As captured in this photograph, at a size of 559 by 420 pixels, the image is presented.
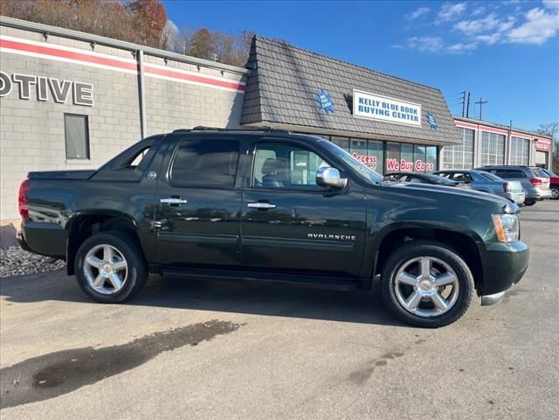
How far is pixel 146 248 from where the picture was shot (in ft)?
16.4

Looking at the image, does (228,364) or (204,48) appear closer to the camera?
(228,364)

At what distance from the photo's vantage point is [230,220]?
4.68 metres

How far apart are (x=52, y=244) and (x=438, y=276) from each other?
4255 millimetres

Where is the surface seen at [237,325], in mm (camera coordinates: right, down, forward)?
(-420, 1137, 4434)

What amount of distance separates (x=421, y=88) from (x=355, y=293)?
19.4m

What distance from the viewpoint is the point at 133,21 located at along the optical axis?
2506 centimetres

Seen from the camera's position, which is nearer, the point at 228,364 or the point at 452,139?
the point at 228,364

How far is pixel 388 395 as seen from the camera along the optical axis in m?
3.05

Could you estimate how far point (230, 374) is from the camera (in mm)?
3400

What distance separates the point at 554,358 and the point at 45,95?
10997 mm

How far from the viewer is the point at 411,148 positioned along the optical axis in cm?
2291

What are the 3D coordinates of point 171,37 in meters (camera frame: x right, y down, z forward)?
(-7.08, -11.32, 29.38)

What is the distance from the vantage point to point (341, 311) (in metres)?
4.78

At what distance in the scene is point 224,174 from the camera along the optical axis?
190 inches

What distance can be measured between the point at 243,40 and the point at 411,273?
3212 centimetres

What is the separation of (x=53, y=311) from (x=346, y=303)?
327 cm

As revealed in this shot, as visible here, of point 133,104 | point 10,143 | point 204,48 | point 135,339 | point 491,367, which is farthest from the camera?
point 204,48

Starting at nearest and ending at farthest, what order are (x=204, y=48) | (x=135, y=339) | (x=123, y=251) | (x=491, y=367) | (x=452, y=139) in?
(x=491, y=367)
(x=135, y=339)
(x=123, y=251)
(x=452, y=139)
(x=204, y=48)

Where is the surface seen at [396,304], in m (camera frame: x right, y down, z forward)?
(1.14, 0.92, 4.34)

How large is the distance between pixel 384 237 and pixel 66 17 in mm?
18056

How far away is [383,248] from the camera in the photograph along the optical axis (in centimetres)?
459
